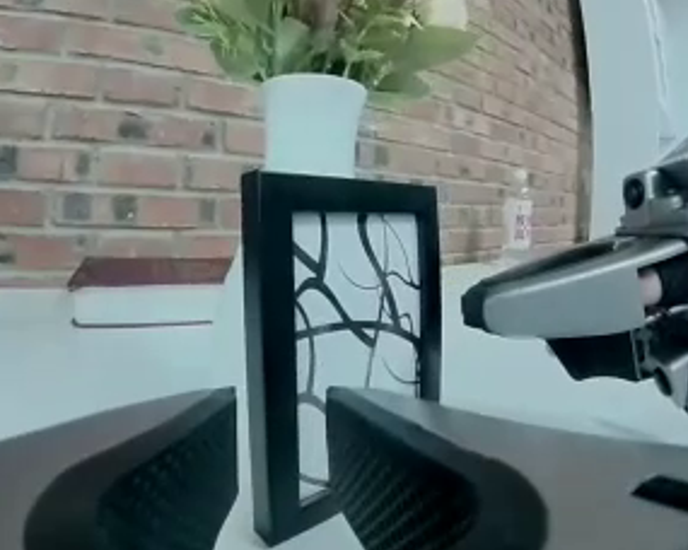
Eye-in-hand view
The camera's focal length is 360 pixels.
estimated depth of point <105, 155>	0.404 metres
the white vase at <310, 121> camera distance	0.162 metres
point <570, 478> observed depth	0.054 metres
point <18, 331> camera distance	0.273 metres
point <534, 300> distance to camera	0.163 metres
